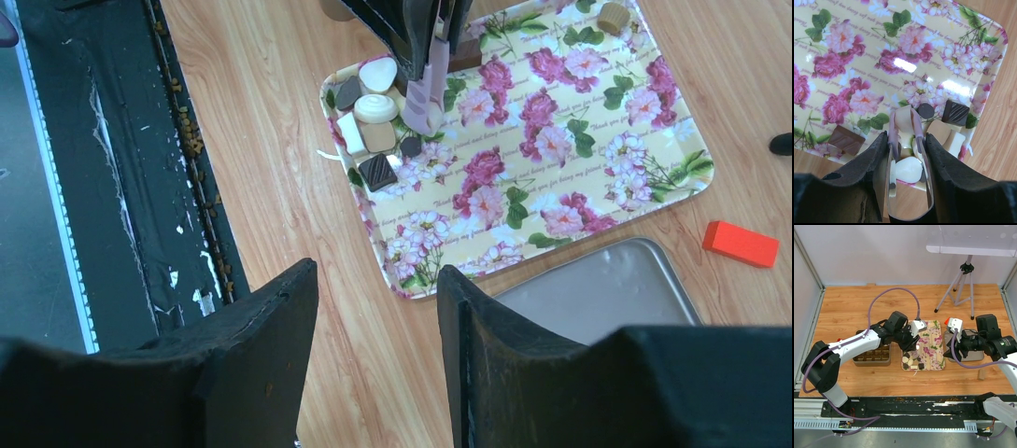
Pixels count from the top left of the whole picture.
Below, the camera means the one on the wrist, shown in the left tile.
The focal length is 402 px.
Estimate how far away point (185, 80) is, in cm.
38.2
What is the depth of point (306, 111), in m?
0.373
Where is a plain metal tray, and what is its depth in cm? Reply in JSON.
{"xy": [599, 289], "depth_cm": 34.1}
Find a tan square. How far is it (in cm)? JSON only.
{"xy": [379, 137], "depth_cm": 35.3}
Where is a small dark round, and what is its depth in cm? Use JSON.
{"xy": [411, 144], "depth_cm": 35.3}
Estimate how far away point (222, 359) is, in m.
0.067
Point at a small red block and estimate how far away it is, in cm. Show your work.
Position in the image: (739, 244)
Endpoints: (736, 260), (746, 229)
Span in pixels = √((746 − 736)² + (260 − 229)²) = 33 px
Physical span ≈ 2.8 cm
Depth = focal length × physical span ÷ span in pixels = 402 × 2.8 ÷ 33 = 34.1 cm
